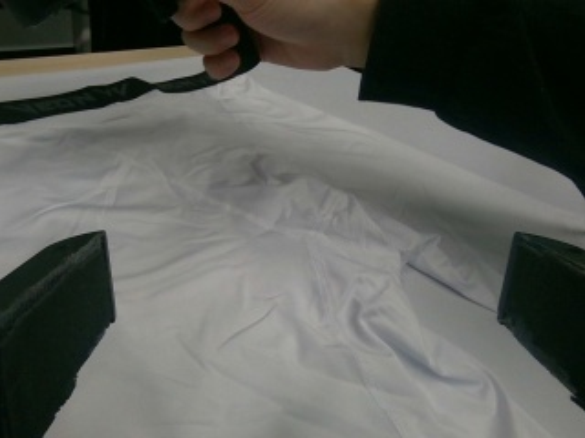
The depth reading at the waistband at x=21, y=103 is 0.310 m.
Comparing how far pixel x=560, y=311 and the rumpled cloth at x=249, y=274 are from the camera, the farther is the rumpled cloth at x=249, y=274.
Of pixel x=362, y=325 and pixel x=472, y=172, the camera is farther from pixel x=472, y=172.
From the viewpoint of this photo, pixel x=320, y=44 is 0.247 m away.
